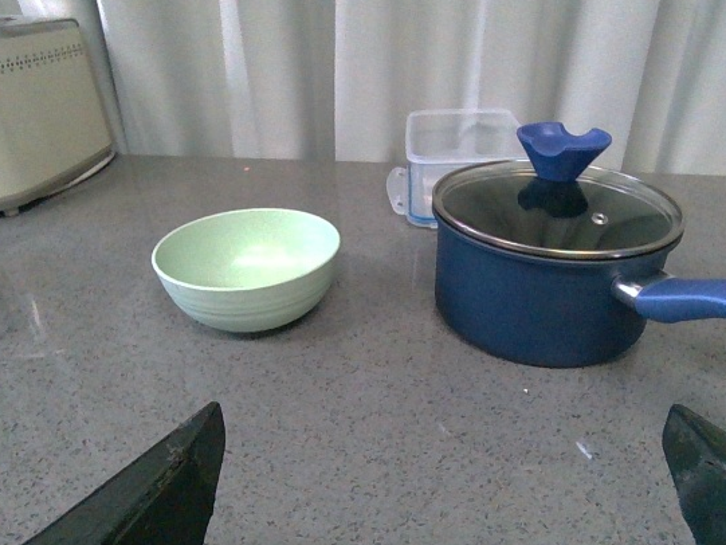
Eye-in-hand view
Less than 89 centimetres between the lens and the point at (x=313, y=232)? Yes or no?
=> yes
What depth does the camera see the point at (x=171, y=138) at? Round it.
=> 79 centimetres
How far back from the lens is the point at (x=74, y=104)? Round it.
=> 69 centimetres
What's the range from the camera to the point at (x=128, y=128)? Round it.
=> 79 centimetres
